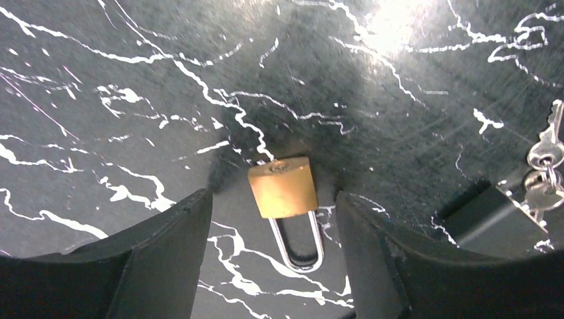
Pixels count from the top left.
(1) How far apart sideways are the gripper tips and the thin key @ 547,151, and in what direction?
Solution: The left/right gap between the gripper fingers and the thin key @ 547,151 measures 0.129 meters right.
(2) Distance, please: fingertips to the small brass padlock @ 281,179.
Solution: The gap from the gripper tips to the small brass padlock @ 281,179 is around 0.021 meters.
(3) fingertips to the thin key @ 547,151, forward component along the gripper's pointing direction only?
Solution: For the fingertips to be even with the thin key @ 547,151, the arm must advance 0.007 meters.
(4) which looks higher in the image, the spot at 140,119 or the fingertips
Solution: In the image, the spot at 140,119 appears higher than the fingertips.
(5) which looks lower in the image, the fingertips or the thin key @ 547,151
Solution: The fingertips are lower in the image.
